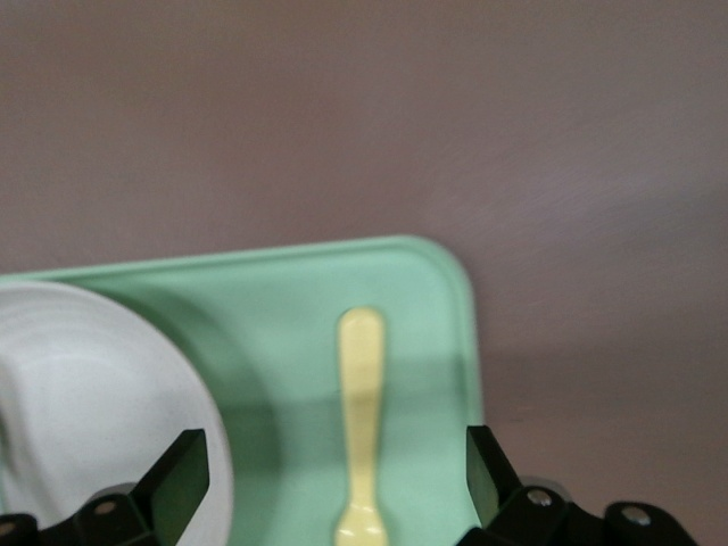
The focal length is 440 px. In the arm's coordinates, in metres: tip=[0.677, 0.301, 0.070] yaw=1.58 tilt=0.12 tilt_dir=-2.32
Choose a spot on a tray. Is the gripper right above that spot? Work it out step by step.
Tray: pixel (254, 315)
Where the gripper would land: (356, 386)
Gap right in the image ≈ -0.055 m
Gap up in the image ≈ 0.037 m
Image right, in the arm's axes = (cos(yaw), sin(yaw)) = (cos(1.58), sin(1.58)) = (-0.009, 1.000)
Image up, in the arm's axes = (-sin(yaw), cos(yaw)) = (-1.000, -0.009)
Move = gap right · image right + gap up · image up = -0.055 · (-0.009, 1.000) + 0.037 · (-1.000, -0.009) = (-0.037, -0.055) m
Goal = tip + move = (0.677, 0.301) + (-0.037, -0.055) = (0.640, 0.246) m
Length of the move = √((-0.037)² + (-0.055)²) = 0.066 m
Lined up (within 0.02 m)? 0.066 ≥ 0.02, so no
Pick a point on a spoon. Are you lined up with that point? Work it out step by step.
Spoon: pixel (360, 528)
Where the gripper would land: (356, 386)
Gap right in the image ≈ 0.001 m
Gap up in the image ≈ -0.075 m
Image right, in the arm's axes = (cos(yaw), sin(yaw)) = (cos(1.58), sin(1.58)) = (-0.009, 1.000)
Image up, in the arm's axes = (-sin(yaw), cos(yaw)) = (-1.000, -0.009)
Move = gap right · image right + gap up · image up = 0.001 · (-0.009, 1.000) + (-0.075) · (-1.000, -0.009) = (0.075, 0.002) m
Goal = tip + move = (0.677, 0.301) + (0.075, 0.002) = (0.752, 0.303) m
Length of the move = √(0.075² + 0.002²) = 0.075 m
Lined up (within 0.02 m)? 0.075 ≥ 0.02, so no
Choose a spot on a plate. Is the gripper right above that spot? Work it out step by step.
Plate: pixel (99, 391)
Where the gripper would land: (356, 386)
Gap right in the image ≈ -0.141 m
Gap up in the image ≈ -0.005 m
Image right, in the arm's axes = (cos(yaw), sin(yaw)) = (cos(1.58), sin(1.58)) = (-0.009, 1.000)
Image up, in the arm's axes = (-sin(yaw), cos(yaw)) = (-1.000, -0.009)
Move = gap right · image right + gap up · image up = -0.141 · (-0.009, 1.000) + (-0.005) · (-1.000, -0.009) = (0.006, -0.141) m
Goal = tip + move = (0.677, 0.301) + (0.006, -0.141) = (0.683, 0.160) m
Length of the move = √(0.006² + (-0.141)²) = 0.141 m
Lined up (within 0.02 m)? 0.141 ≥ 0.02, so no
